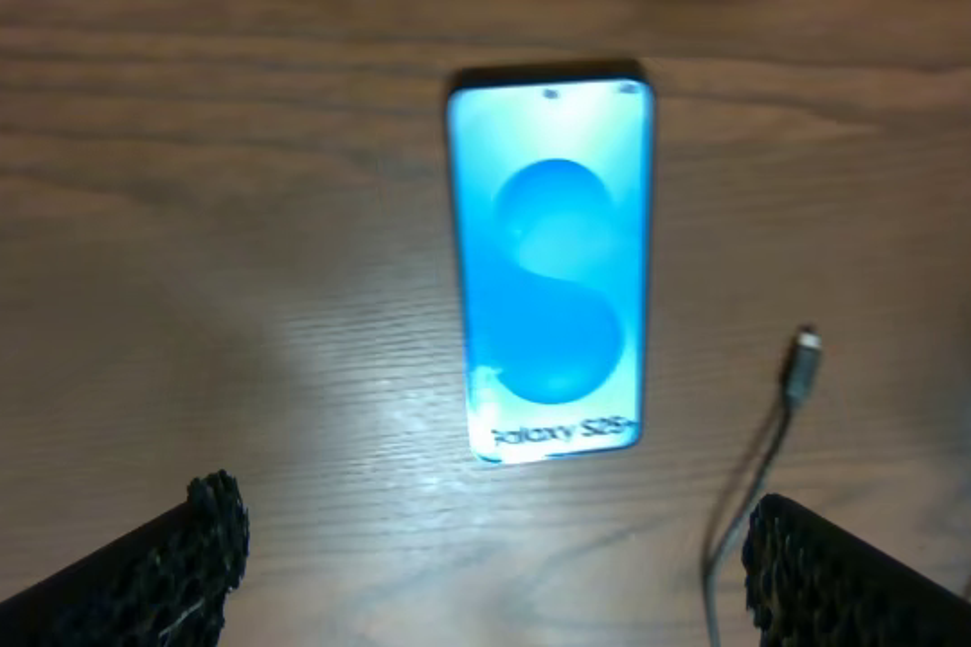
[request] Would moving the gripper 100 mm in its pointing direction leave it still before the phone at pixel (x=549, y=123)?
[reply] Yes.
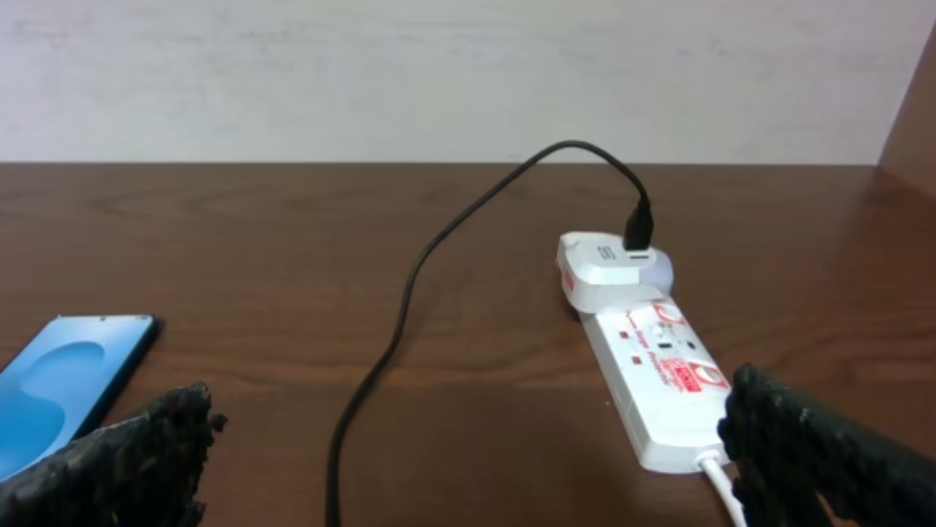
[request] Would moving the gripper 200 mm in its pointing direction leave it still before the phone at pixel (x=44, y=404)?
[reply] No.
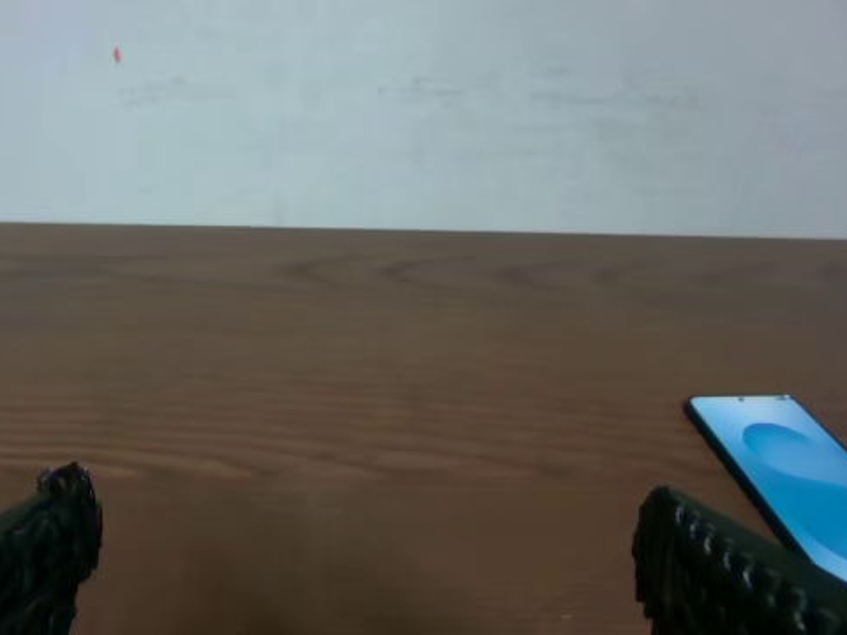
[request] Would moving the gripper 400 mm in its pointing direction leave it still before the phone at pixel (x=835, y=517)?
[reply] No.
